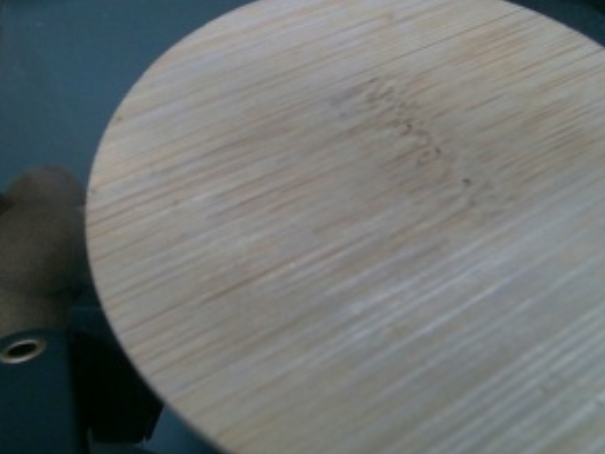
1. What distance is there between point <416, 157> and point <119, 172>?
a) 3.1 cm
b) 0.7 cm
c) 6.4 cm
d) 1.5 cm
a
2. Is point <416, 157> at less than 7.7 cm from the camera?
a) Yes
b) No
a
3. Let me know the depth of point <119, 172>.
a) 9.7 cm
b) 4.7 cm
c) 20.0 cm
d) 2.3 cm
b
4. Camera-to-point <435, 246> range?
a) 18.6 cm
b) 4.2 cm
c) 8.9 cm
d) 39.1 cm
b
